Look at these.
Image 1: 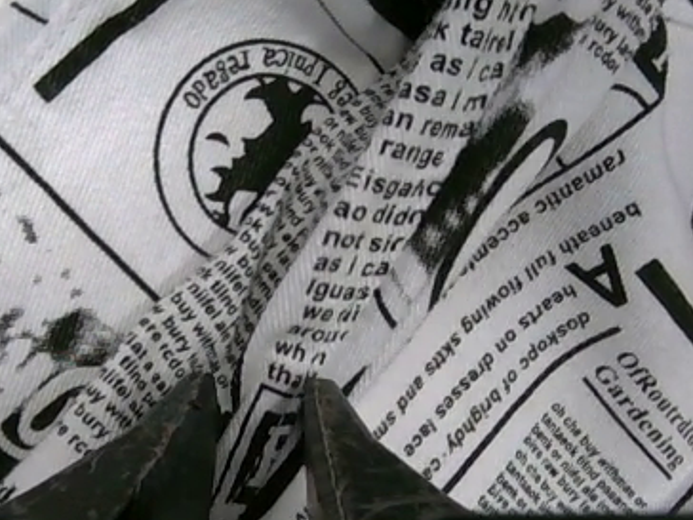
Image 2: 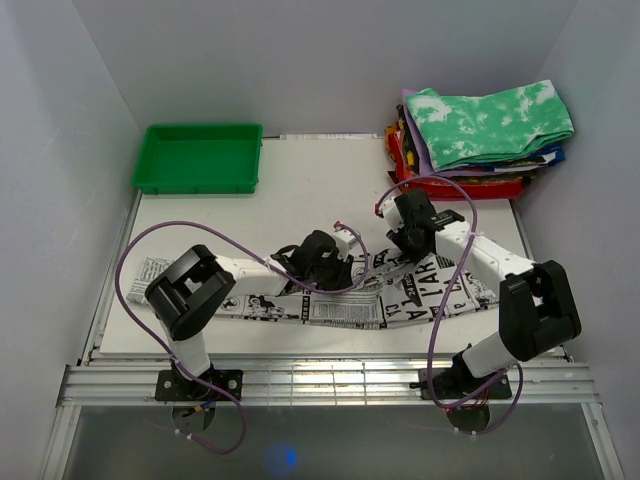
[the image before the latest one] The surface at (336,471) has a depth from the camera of 9.3 cm.
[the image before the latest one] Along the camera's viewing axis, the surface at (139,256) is 14.3 cm out.
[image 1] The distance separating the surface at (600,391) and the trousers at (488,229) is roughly 5.0 cm.
